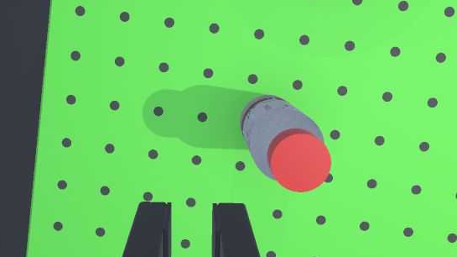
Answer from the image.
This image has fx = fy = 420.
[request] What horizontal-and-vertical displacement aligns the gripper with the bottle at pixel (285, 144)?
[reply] Right: 1.8 inches and up: 0.6 inches.
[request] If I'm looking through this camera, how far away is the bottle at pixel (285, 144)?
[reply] 8.3 inches.
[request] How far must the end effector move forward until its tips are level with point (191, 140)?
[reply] 6.5 inches.
